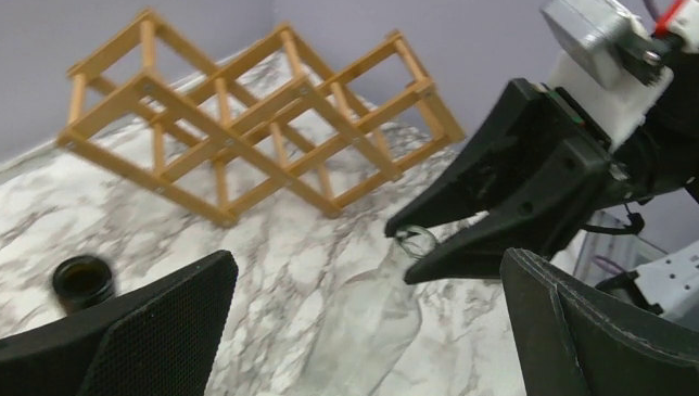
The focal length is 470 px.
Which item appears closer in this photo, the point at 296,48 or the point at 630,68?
the point at 630,68

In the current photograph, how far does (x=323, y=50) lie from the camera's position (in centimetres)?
98.3

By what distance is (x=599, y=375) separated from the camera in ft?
0.264

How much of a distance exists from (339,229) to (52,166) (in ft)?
1.297

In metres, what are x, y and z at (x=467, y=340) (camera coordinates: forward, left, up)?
(0.606, -0.156, -0.187)

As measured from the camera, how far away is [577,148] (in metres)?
0.226

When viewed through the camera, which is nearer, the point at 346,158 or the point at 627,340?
the point at 627,340

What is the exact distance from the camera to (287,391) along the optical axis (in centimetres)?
52.0

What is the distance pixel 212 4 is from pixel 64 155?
35.2 cm

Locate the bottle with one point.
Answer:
(360, 353)

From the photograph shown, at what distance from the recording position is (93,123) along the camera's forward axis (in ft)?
1.609

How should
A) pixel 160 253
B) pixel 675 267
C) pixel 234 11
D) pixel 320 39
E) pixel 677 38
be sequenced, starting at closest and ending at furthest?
pixel 677 38
pixel 675 267
pixel 160 253
pixel 234 11
pixel 320 39

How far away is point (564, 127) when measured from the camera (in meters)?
0.241

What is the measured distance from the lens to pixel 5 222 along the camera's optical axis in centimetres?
59.5

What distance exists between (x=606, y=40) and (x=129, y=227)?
58.9cm

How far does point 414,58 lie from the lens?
61.1cm

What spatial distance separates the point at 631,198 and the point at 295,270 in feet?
1.437

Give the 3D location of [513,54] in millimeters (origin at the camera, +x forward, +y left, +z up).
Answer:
(768, -277, 241)
